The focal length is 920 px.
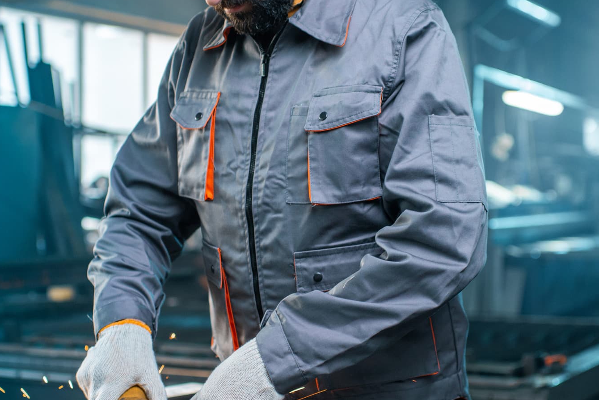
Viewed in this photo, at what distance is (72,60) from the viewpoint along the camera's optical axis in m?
6.41

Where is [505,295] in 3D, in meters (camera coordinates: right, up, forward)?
(1.24, -0.58, 5.53)

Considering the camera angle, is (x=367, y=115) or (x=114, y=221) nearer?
(x=367, y=115)

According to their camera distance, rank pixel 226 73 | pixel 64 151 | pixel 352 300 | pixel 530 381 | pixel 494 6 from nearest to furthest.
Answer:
pixel 352 300 < pixel 226 73 < pixel 530 381 < pixel 64 151 < pixel 494 6

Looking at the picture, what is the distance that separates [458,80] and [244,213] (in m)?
0.35

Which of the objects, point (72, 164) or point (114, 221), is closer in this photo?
point (114, 221)

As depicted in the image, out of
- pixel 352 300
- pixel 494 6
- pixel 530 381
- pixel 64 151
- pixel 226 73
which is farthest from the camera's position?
pixel 494 6

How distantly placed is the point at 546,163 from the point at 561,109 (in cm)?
56

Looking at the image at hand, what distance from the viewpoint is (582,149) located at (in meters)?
8.53

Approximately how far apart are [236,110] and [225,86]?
54 millimetres

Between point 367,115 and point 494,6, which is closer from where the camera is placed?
point 367,115

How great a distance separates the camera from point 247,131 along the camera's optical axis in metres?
1.31

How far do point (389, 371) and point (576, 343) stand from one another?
158cm

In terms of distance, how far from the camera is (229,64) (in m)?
1.38

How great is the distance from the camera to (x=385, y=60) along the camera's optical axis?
1.24 metres

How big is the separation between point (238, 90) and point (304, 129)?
154mm

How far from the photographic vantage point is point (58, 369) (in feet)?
7.66

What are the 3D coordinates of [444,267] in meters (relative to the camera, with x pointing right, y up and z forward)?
(0.18, -0.08, 1.13)

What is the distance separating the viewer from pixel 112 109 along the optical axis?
690 centimetres

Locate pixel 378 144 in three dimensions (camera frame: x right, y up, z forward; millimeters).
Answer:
(107, 74, 1242)

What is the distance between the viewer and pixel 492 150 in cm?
667

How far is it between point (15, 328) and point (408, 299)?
1.90 m

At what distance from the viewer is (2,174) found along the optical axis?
362 centimetres
